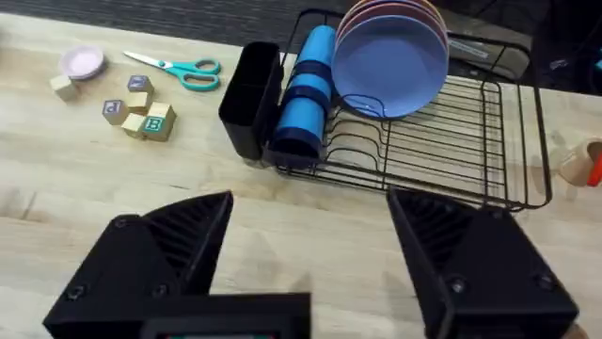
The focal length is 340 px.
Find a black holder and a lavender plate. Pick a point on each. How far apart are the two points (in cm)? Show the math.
Black holder: pixel (246, 99), depth: about 51.9 cm
Lavender plate: pixel (390, 61), depth: about 53.9 cm
Gap across the image: about 23.0 cm
Depth gap = 53.9 - 51.9 = 2.0 cm
Total distance = sqrt(gap across the image^2 + depth gap^2) = sqrt(23.0^2 + 2.0^2) = 23.1 cm
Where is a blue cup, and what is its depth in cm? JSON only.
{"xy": [306, 89], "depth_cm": 52.6}
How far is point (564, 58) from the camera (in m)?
1.848
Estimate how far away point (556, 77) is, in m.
1.795
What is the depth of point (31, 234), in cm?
50.6
